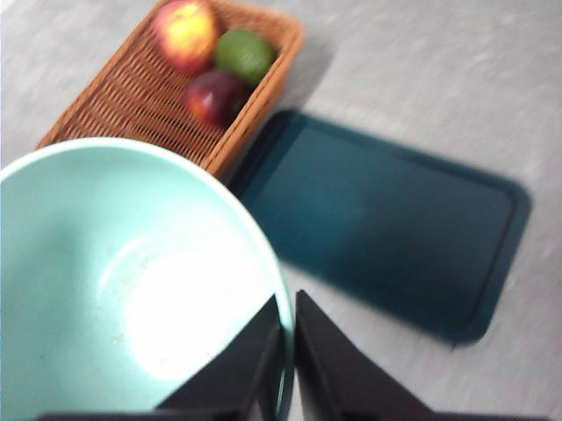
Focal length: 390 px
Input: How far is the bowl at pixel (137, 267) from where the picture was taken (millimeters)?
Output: 162 millimeters
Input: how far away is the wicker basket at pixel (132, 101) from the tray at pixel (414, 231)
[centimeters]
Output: 34.5 centimeters
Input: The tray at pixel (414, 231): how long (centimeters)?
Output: 26.7 centimeters
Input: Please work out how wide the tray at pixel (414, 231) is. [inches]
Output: 6.1 inches
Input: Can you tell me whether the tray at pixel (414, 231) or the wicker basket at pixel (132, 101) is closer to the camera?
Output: the tray
